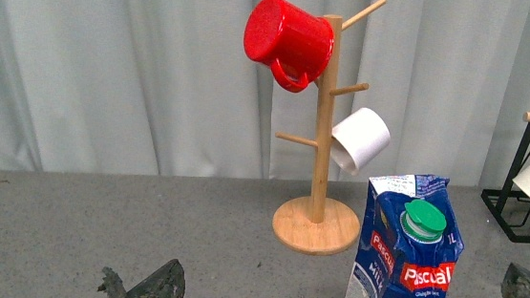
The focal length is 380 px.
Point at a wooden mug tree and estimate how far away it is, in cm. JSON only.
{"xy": [315, 224], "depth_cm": 56.1}
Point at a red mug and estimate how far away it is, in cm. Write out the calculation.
Location: (289, 40)
Edge pixels: (246, 25), (327, 64)
Size in the image = √((327 - 246)² + (64 - 25)²) = 90 px
Actual size ≈ 9.4 cm
Distance from the camera = focal length · actual size / size in the image = 380 · 9.4 / 90 = 39.7 cm
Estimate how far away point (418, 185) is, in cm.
30.0
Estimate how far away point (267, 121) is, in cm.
63.8
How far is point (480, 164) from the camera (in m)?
0.692
